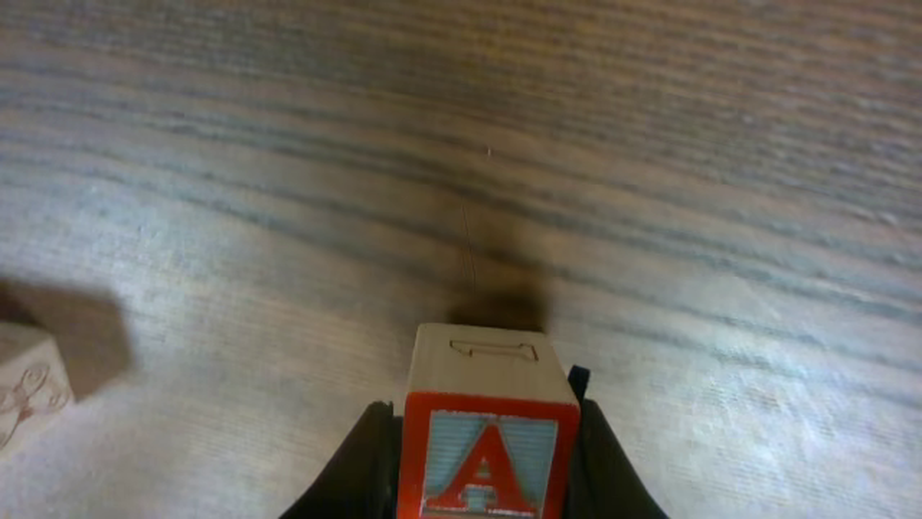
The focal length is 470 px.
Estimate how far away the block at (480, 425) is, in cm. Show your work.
Physical size ≈ 2.8 cm
Edges: (405, 420), (576, 433)
Apparent size = √((576 − 405)² + (433 − 420)²) = 171 px
Distance from the camera = focal length × physical size ÷ apparent size = 470 × 2.8 ÷ 171 = 7.7 cm
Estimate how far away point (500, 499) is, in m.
0.08
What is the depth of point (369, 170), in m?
0.10
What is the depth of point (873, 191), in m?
0.08
